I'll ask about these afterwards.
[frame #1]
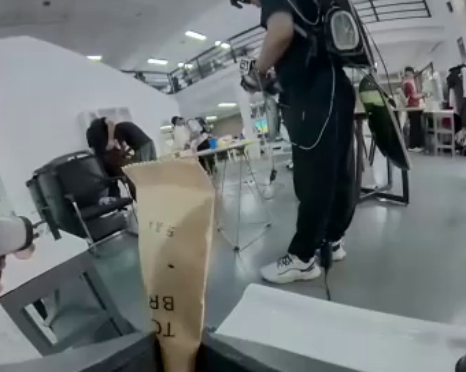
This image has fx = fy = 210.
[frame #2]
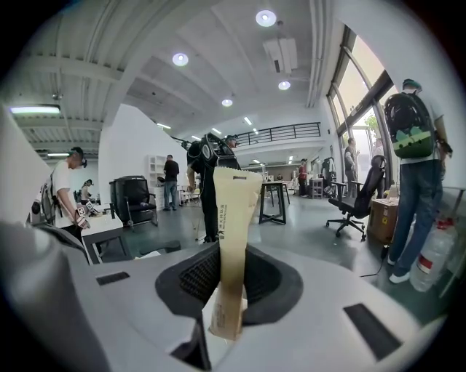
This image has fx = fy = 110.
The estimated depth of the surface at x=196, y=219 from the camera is 90.6 inches.
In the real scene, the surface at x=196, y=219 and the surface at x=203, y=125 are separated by 281.4 inches, point to point.
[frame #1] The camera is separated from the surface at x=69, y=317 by 25.1 inches.
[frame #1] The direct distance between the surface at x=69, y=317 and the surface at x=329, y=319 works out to 42.3 inches.
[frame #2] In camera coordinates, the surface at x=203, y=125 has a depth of 276.7 inches.
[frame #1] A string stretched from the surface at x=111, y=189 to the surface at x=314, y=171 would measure 75.5 inches.
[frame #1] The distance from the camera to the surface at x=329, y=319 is 8.9 inches.
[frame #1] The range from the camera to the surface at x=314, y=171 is 34.6 inches.
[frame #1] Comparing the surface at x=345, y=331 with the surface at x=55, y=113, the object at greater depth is the surface at x=55, y=113.
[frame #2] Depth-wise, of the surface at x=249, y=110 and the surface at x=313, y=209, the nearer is the surface at x=313, y=209.
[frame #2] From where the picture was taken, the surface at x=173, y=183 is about 129.0 inches away.
